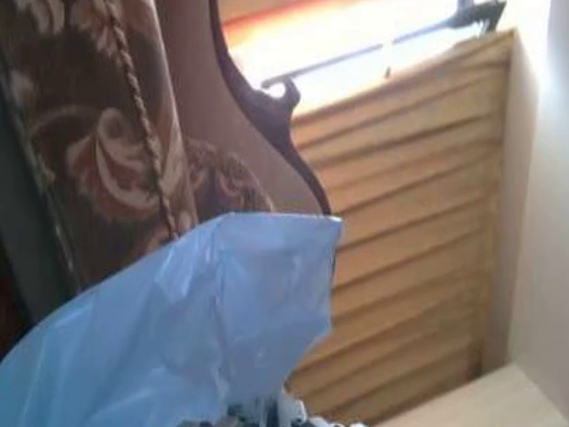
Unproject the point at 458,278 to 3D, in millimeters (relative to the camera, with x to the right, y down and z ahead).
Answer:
(1109, 317, 3040)

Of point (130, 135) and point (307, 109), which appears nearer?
point (130, 135)

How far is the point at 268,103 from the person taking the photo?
1786 millimetres

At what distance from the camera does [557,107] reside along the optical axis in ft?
7.969

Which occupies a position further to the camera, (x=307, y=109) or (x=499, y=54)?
(x=499, y=54)

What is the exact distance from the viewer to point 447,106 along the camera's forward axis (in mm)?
2626

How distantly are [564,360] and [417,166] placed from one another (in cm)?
114.4

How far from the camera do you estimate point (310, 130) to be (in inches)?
92.73

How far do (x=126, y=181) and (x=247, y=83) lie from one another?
3.701 ft

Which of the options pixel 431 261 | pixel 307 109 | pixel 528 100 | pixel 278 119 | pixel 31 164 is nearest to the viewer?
pixel 31 164

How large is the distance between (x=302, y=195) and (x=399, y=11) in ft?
3.098

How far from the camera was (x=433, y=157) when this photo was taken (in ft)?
8.821

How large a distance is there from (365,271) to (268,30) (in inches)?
47.91

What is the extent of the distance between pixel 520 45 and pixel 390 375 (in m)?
1.645

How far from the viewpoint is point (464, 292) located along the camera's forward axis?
3.099m

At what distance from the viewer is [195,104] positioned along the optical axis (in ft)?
5.071

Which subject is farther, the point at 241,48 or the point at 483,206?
the point at 483,206

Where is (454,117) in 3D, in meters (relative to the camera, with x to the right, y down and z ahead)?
(0.928, -0.391, 2.662)

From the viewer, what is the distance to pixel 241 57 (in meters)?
2.110

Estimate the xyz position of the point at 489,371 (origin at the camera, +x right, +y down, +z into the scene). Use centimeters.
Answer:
(141.4, 82.5, 326.0)

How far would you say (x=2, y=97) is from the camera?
2.093ft

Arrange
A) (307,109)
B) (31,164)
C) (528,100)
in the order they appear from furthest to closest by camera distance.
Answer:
(528,100) → (307,109) → (31,164)

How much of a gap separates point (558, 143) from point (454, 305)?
100.1 cm
